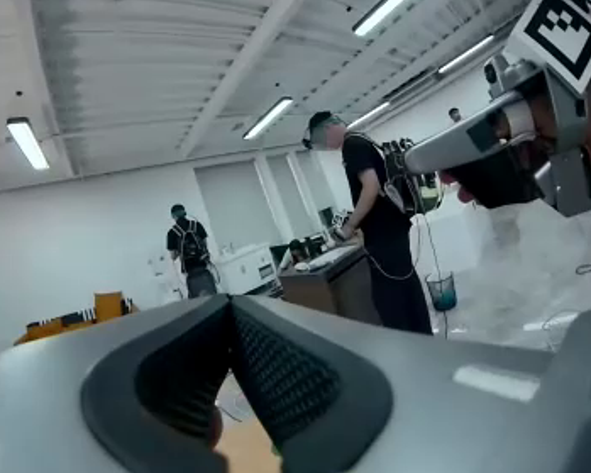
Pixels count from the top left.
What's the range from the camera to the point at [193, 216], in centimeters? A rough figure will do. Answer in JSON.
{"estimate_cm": 411}
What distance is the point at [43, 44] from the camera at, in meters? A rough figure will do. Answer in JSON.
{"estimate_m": 0.87}
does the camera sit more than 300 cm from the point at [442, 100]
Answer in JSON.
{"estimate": true}
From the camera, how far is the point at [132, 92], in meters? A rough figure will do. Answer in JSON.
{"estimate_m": 1.92}
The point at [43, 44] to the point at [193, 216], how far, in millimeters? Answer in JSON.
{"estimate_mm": 3385}
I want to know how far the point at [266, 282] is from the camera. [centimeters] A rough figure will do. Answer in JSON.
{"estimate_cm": 437}
